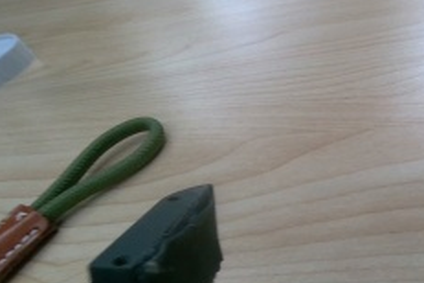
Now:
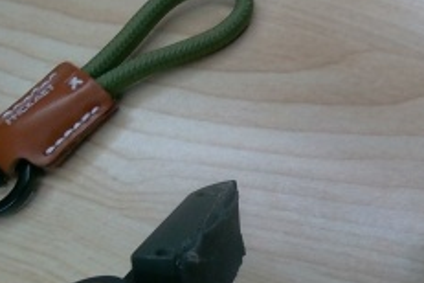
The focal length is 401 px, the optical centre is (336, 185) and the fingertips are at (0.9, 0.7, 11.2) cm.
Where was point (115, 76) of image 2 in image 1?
[53, 204]
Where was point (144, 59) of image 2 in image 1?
[76, 188]
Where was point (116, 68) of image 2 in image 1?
[54, 199]
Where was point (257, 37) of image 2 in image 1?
[168, 154]
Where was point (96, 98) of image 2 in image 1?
[36, 223]
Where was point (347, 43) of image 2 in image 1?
[236, 139]
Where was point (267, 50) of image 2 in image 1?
[175, 161]
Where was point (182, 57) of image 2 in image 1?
[107, 181]
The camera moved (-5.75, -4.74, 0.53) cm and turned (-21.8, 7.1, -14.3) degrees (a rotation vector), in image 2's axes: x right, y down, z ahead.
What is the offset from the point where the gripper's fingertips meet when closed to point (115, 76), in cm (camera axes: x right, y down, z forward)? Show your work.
In image 1: (53, 204)
Lens distortion: small
Without the rotation = (53, 204) rotated by (21.8, -7.1, 14.3) degrees = (-37, -56)
Parallax in x = -37 - 115 = -152 px
Pixels from centre = -37 - 336 = -373 px
Depth = (focal length * move right - pixels from centre * move ahead) / parallax = (401 * (-5.75) - (-373) * 0.53) / (-152) = (-2305.75 - (-197.69)) / (-152) = -2108.06 / (-152) = 13.9 cm
Right of the camera = (x - centre x) * depth / focal length = (115 - 336) * 13.9 / 401 = -7.7 cm
Down from the camera = (y - centre y) * depth / focal length = (76 - 185) * 13.9 / 401 = -3.8 cm
Offset = (right, down, depth) - fingertips = (-7.7, -3.8, 13.9) - (0.9, 0.7, 11.2) = (-8.6, -4.5, 2.7) cm
Is that point where the fingertips would close? no
